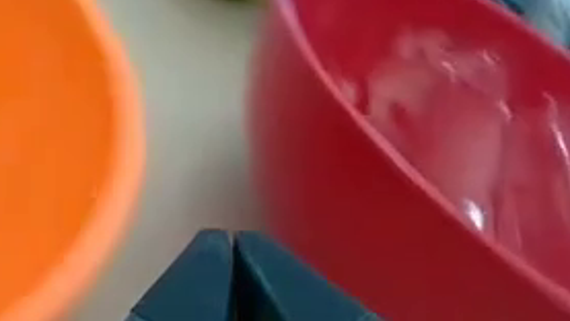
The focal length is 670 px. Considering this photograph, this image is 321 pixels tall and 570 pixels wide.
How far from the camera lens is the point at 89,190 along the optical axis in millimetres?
161

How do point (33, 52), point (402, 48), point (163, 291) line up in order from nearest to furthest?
point (163, 291), point (33, 52), point (402, 48)

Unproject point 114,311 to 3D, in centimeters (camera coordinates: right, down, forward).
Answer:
(-6.3, 5.6, 23.9)

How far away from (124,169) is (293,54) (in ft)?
0.34

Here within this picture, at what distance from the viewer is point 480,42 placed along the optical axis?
0.41 meters

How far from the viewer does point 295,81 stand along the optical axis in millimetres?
241

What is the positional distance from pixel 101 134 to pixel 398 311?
0.12 metres

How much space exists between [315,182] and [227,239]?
13.9 centimetres

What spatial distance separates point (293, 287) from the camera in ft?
0.28

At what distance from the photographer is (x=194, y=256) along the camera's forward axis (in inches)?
3.76

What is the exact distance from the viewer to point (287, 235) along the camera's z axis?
0.27 meters

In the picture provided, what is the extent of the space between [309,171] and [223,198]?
9.1 centimetres

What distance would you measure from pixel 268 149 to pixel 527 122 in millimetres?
199

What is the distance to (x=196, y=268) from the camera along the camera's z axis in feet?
0.30

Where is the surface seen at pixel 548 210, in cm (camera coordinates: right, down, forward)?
(13.8, 2.7, 38.6)

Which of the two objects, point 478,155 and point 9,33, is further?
point 478,155

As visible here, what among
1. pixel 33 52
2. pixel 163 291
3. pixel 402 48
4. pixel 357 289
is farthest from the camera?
pixel 402 48

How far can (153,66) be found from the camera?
36.9 cm

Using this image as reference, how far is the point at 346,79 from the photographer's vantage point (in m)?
0.38

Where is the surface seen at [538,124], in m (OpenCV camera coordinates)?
(0.139, -0.020, 0.403)

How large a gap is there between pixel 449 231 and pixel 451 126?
204 mm

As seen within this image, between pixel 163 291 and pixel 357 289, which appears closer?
pixel 163 291

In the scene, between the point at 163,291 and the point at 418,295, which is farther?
the point at 418,295
